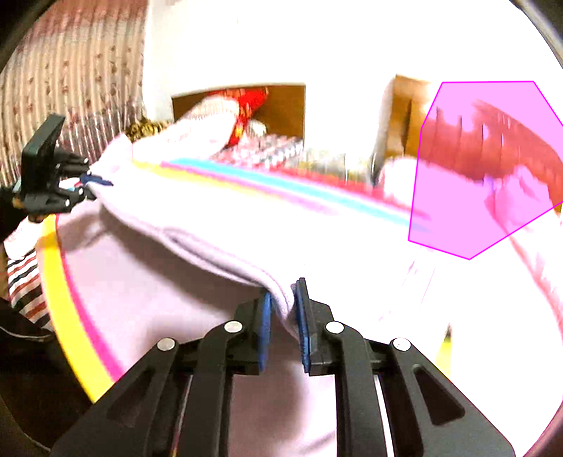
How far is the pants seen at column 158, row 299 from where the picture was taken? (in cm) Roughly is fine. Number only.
22
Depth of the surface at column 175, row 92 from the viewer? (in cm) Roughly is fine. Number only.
174
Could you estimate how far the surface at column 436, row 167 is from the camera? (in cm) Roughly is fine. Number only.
101
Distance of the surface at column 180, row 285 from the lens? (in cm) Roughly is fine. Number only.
23
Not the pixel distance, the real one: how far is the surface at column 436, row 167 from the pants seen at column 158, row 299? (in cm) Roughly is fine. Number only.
140
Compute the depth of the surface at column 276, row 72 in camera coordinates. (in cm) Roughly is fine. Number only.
131
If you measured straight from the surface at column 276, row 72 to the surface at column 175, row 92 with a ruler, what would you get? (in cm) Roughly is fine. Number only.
121
